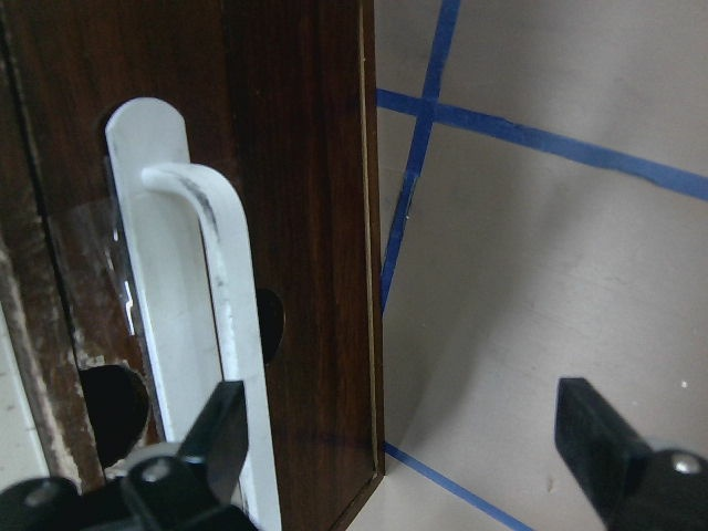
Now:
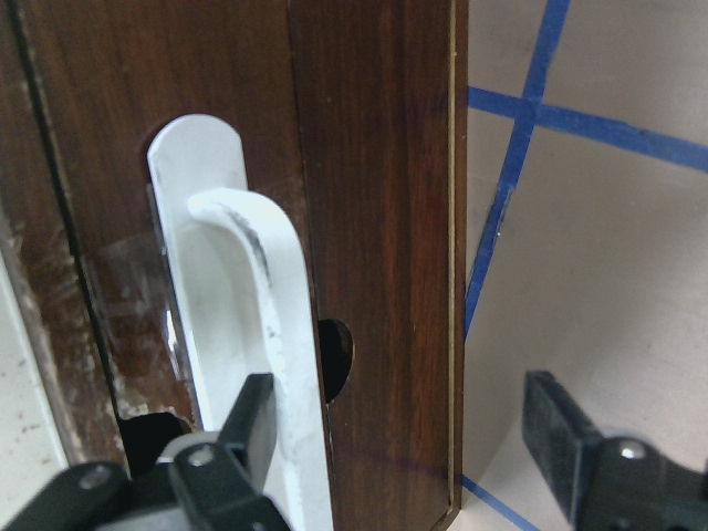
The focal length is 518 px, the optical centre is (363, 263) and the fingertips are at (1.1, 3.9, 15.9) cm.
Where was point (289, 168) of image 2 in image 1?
[225, 150]
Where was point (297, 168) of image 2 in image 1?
[231, 151]
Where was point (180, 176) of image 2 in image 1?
[134, 150]
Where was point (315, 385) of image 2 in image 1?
[257, 332]
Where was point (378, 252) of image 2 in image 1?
[304, 231]
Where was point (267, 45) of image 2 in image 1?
[205, 42]
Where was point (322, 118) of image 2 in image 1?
[252, 109]
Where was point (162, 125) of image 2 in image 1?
[117, 105]
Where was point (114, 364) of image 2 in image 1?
[75, 317]
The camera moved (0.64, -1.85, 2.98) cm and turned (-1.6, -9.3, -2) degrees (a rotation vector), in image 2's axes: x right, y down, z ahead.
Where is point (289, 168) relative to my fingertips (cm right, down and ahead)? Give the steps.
Same point in image 1: (225, 150)
Lens distortion: small
Without the rotation = (225, 150) rotated by (1.6, 9.3, 2) degrees = (316, 135)
Shift in y = 135 - 168 = -33 px
Pixels from centre = 135 - 263 = -128 px
Depth = (focal length * move down - pixels from centre * move ahead) / shift = (518 * (-1.85) - (-128) * 2.98) / (-33) = (-958.3 - (-381.44)) / (-33) = -576.86 / (-33) = 17.5 cm
Right of the camera = (x - centre x) * depth / focal length = (289 - 363) * 17.5 / 518 = -2.5 cm
Down from the camera = (y - centre y) * depth / focal length = (168 - 263) * 17.5 / 518 = -3.2 cm
From the fingertips = (right, down, depth) - fingertips = (-2.5, -3.2, 17.5) - (1.1, 3.9, 15.9) = (-3.6, -7.1, 1.6) cm
Between the fingers? no
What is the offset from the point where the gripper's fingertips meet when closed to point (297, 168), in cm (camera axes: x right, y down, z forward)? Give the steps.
Same point in image 1: (231, 151)
Lens distortion: small
Without the rotation = (231, 151) rotated by (1.6, 9.3, 2) degrees = (321, 136)
Shift in y = 136 - 168 = -32 px
Pixels from centre = 136 - 263 = -127 px
Depth = (focal length * move down - pixels from centre * move ahead) / shift = (518 * (-1.85) - (-127) * 2.98) / (-32) = (-958.3 - (-378.46)) / (-32) = -579.84 / (-32) = 18.1 cm
Right of the camera = (x - centre x) * depth / focal length = (297 - 363) * 18.1 / 518 = -2.3 cm
Down from the camera = (y - centre y) * depth / focal length = (168 - 263) * 18.1 / 518 = -3.3 cm
From the fingertips = (right, down, depth) - fingertips = (-2.3, -3.3, 18.1) - (1.1, 3.9, 15.9) = (-3.4, -7.2, 2.2) cm
Between the fingers? no
